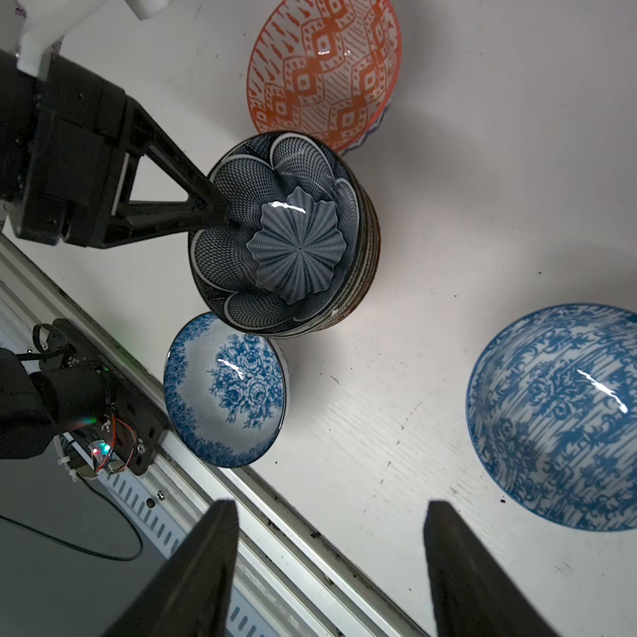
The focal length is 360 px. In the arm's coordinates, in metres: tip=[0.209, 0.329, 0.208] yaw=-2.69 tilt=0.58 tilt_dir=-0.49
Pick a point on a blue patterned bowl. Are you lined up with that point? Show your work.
Blue patterned bowl: pixel (594, 412)
Spot straight below the gripper: (416, 385)
Error right in the picture ≈ 0.114 m
Error up in the picture ≈ -0.006 m
Picture right, in the arm's axes = (cos(yaw), sin(yaw)) = (cos(-2.69), sin(-2.69)) = (-0.900, -0.436)
Picture up, in the arm's axes = (-sin(yaw), cos(yaw)) = (0.436, -0.900)
Move = error right * picture right + error up * picture up = 0.114 * (-0.900, -0.436) + (-0.006) * (0.436, -0.900) = (-0.105, -0.044) m
Target = tip + move = (0.209, 0.329) + (-0.105, -0.044) = (0.104, 0.285) m
Distance to move = sqrt((-0.105)^2 + (-0.044)^2) = 0.114 m
Lined up (within 0.02 m)? 0.114 >= 0.02, so no
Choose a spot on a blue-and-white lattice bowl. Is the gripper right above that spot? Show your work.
Blue-and-white lattice bowl: pixel (226, 388)
Spot straight below the gripper: (416, 385)
Error right in the picture ≈ -0.170 m
Error up in the picture ≈ -0.014 m
Picture right, in the arm's axes = (cos(yaw), sin(yaw)) = (cos(-2.69), sin(-2.69)) = (-0.900, -0.436)
Picture up, in the arm's axes = (-sin(yaw), cos(yaw)) = (0.436, -0.900)
Move = error right * picture right + error up * picture up = -0.170 * (-0.900, -0.436) + (-0.014) * (0.436, -0.900) = (0.147, 0.087) m
Target = tip + move = (0.209, 0.329) + (0.147, 0.087) = (0.356, 0.416) m
Distance to move = sqrt(0.147^2 + 0.087^2) = 0.171 m
Lined up (within 0.02 m)? 0.171 >= 0.02, so no
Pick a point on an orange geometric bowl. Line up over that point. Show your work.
Orange geometric bowl: pixel (326, 58)
Spot straight below the gripper: (416, 385)
Error right in the picture ≈ -0.072 m
Error up in the picture ≈ 0.245 m
Picture right, in the arm's axes = (cos(yaw), sin(yaw)) = (cos(-2.69), sin(-2.69)) = (-0.900, -0.436)
Picture up, in the arm's axes = (-sin(yaw), cos(yaw)) = (0.436, -0.900)
Move = error right * picture right + error up * picture up = -0.072 * (-0.900, -0.436) + 0.245 * (0.436, -0.900) = (0.172, -0.189) m
Target = tip + move = (0.209, 0.329) + (0.172, -0.189) = (0.381, 0.140) m
Distance to move = sqrt(0.172^2 + (-0.189)^2) = 0.256 m
Lined up already (within 0.02 m)? 0.256 >= 0.02, so no
